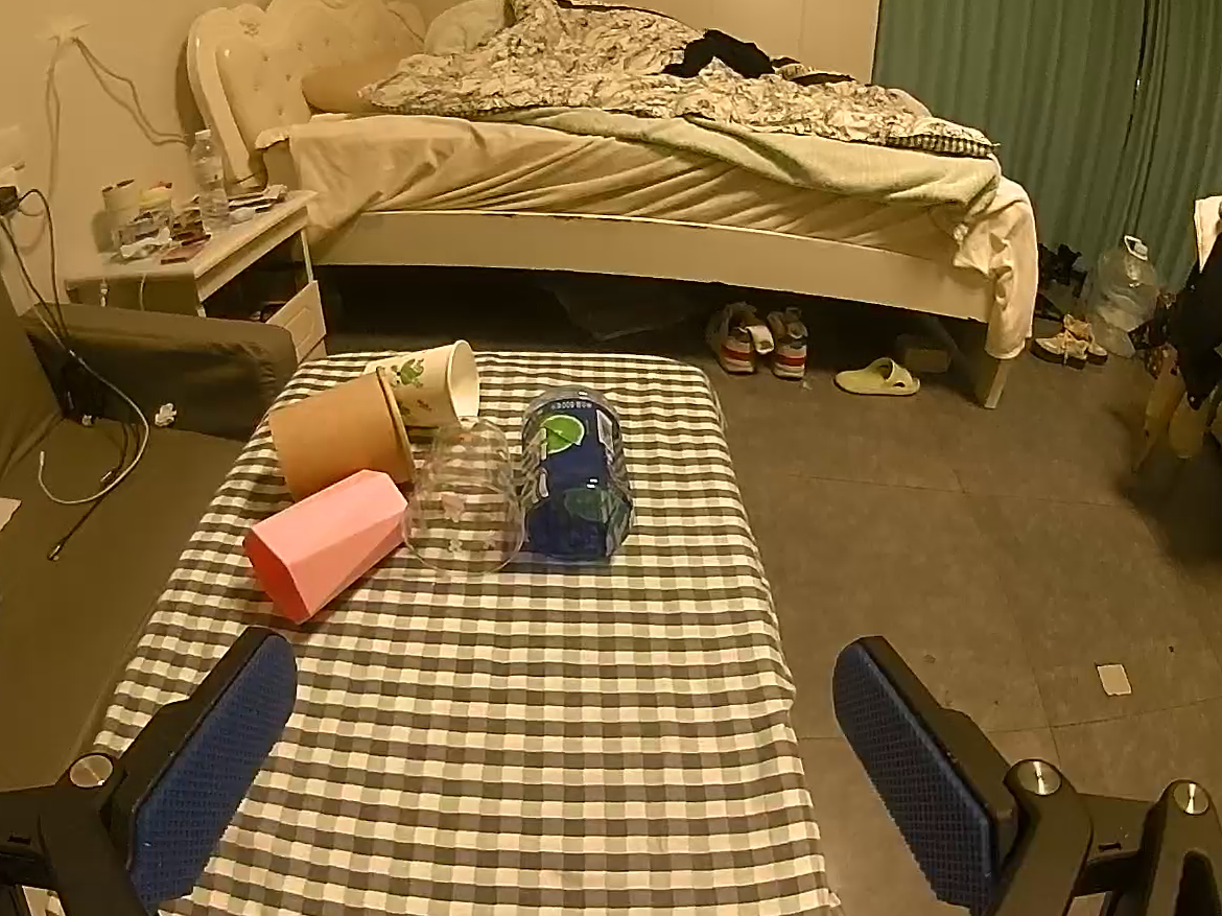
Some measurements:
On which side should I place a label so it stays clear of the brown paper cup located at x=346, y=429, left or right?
right

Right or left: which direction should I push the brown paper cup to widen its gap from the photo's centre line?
left

